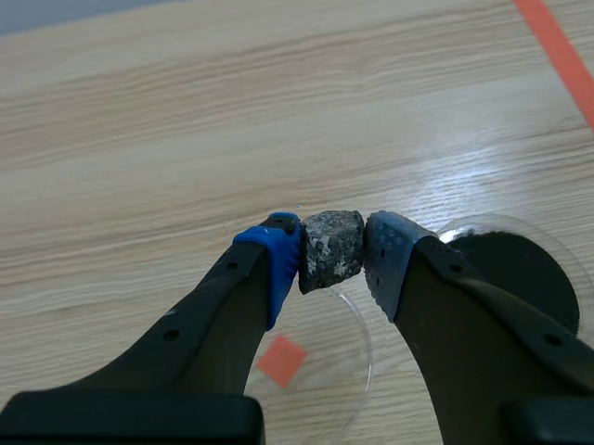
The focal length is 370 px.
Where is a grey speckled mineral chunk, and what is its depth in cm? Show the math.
Pixel: (332, 254)
Endpoints: (331, 210), (331, 285)
Size in pixels = 285 - 210 = 75 px
Actual size ≈ 3.0 cm
Distance from the camera = focal length · actual size / size in pixels = 370 · 3.0 / 75 = 14.8 cm
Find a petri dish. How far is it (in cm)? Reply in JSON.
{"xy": [318, 405], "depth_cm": 18.2}
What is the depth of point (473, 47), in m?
0.265
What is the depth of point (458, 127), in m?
0.239
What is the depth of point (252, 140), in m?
0.249
